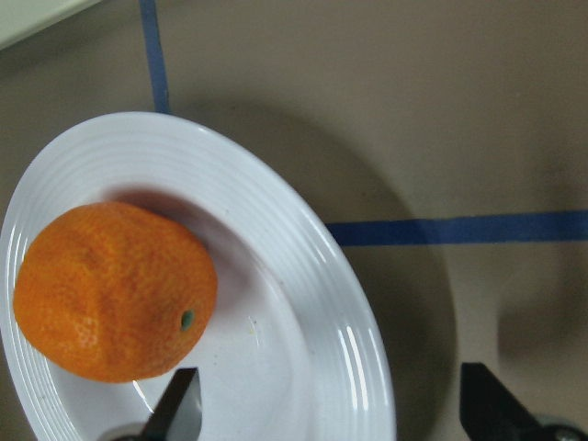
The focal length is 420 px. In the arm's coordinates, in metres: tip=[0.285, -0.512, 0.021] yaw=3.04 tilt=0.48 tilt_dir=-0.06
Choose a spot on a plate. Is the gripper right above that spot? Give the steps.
Plate: pixel (288, 356)
Spot straight below the gripper: (329, 376)
Gap right in the picture ~ -0.025 m
Gap up in the picture ~ -0.003 m
Picture right, in the arm's axes = (cos(yaw), sin(yaw)) = (cos(3.04), sin(3.04)) = (-0.995, 0.101)
Picture up, in the arm's axes = (-sin(yaw), cos(yaw)) = (-0.101, -0.995)
Move = gap right * picture right + gap up * picture up = -0.025 * (-0.995, 0.101) + (-0.003) * (-0.101, -0.995) = (0.025, 0.000) m
New position = tip + move = (0.285, -0.512) + (0.025, 0.000) = (0.310, -0.512) m
Distance to move = sqrt(0.025**2 + 0.000**2) = 0.025 m
Lined up (within 0.02 m)? 0.025 >= 0.02, so no
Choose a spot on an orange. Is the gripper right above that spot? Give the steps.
Orange: pixel (115, 289)
Spot straight below the gripper: (329, 376)
Gap right in the picture ~ -0.062 m
Gap up in the picture ~ 0.037 m
Picture right, in the arm's axes = (cos(yaw), sin(yaw)) = (cos(3.04), sin(3.04)) = (-0.995, 0.101)
Picture up, in the arm's axes = (-sin(yaw), cos(yaw)) = (-0.101, -0.995)
Move = gap right * picture right + gap up * picture up = -0.062 * (-0.995, 0.101) + 0.037 * (-0.101, -0.995) = (0.058, -0.043) m
New position = tip + move = (0.285, -0.512) + (0.058, -0.043) = (0.343, -0.555) m
Distance to move = sqrt(0.058**2 + (-0.043)**2) = 0.072 m
Lined up (within 0.02 m)? 0.072 >= 0.02, so no
